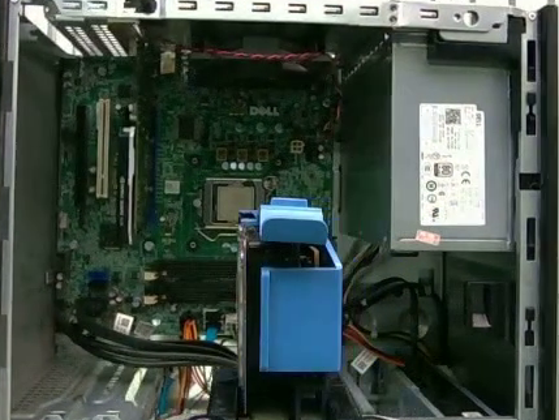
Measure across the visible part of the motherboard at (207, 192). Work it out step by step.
Physical span ≈ 24.1 cm
Endpoints: (60, 188), (331, 196)
Apparent span = √((331 - 60)² + (196 - 188)²) = 271 px
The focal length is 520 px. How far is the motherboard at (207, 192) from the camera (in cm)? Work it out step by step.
Depth = focal length × physical span / apparent span = 520 × 24.1 / 271 = 46.2 cm
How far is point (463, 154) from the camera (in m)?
0.329
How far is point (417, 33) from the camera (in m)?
0.327
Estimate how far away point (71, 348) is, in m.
0.464
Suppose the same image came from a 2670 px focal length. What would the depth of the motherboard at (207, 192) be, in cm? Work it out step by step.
Depth = focal length × physical span / apparent span = 2670 × 24.1 / 271 = 237.4 cm
